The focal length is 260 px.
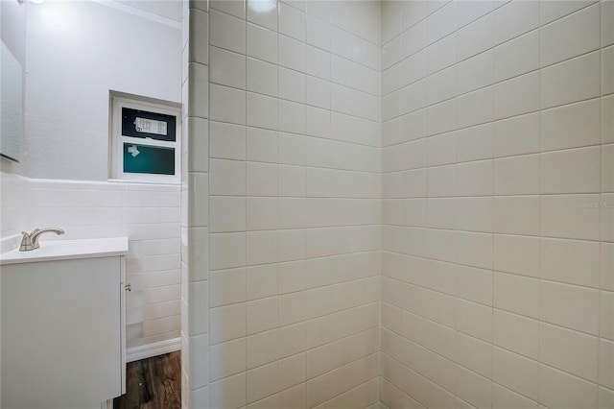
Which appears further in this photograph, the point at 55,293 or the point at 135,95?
the point at 135,95

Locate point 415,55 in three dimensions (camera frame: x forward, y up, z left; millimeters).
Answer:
(1112, 627, -458)

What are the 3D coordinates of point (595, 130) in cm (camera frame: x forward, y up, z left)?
(67, 19, -73)

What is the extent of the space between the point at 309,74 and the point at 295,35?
0.50 ft

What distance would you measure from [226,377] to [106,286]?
1.05 m

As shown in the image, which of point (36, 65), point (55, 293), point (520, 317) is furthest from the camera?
point (36, 65)

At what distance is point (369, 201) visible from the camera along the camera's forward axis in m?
1.23

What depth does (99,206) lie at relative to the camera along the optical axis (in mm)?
2021

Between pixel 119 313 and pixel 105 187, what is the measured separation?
3.43 ft

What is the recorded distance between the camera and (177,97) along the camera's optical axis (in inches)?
91.0

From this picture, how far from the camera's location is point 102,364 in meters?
1.47

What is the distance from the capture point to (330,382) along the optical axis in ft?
3.65

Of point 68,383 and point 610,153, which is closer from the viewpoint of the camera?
point 610,153

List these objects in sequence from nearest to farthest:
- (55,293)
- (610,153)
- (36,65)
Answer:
(610,153) → (55,293) → (36,65)

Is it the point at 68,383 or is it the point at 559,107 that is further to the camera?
the point at 68,383

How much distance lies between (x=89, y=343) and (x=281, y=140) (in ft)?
5.07

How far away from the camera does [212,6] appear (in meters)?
0.85

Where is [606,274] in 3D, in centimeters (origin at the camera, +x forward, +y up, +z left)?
(66, -17, -74)

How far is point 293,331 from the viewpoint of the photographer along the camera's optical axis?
102 centimetres

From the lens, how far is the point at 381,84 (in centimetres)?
127

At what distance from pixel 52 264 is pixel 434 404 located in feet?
6.25

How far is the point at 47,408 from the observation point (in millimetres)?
1354

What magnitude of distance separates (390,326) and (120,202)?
2142 mm
